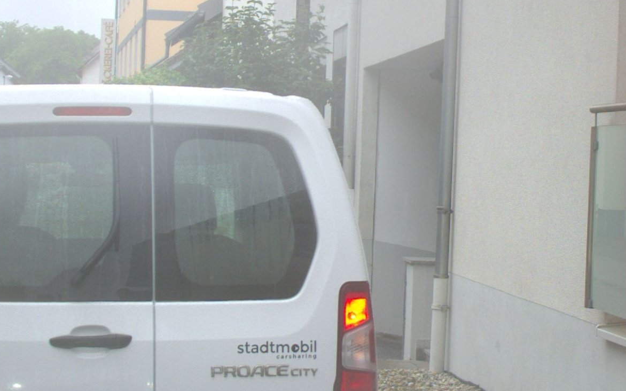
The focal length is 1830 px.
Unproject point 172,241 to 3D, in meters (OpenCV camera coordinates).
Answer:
(-0.43, 0.14, 5.56)

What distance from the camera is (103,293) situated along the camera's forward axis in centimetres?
550

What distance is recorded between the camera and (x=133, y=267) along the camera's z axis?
18.3ft

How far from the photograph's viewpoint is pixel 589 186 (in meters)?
10.2

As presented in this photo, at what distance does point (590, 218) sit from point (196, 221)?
5.03 meters

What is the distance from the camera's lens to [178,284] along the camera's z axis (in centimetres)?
553

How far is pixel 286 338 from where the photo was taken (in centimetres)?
557

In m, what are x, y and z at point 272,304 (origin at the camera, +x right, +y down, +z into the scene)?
(-0.12, 0.33, 5.59)

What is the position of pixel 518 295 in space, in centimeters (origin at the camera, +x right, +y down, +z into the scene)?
(135, 65, 1201)

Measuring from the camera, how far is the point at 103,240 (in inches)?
216

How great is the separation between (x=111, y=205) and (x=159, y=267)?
0.24 m

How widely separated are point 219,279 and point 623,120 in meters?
4.35

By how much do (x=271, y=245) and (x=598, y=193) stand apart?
4.76m

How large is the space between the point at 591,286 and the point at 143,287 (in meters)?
5.03

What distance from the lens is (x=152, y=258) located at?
18.1ft

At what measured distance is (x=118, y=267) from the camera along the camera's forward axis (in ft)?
18.1

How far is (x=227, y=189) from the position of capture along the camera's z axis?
560 centimetres
